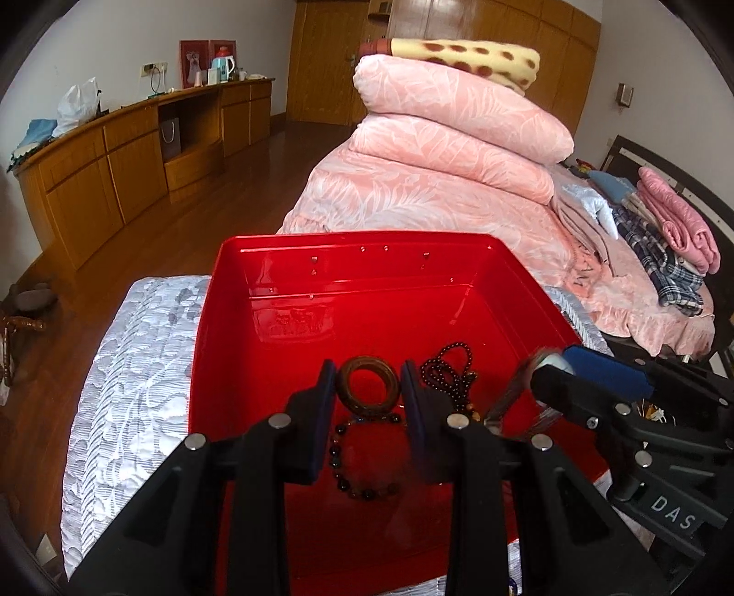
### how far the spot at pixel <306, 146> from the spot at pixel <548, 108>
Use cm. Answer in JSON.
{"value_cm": 269.7}

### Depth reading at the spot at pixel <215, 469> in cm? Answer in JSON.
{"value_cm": 6.1}

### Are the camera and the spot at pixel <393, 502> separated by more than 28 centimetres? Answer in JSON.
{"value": false}

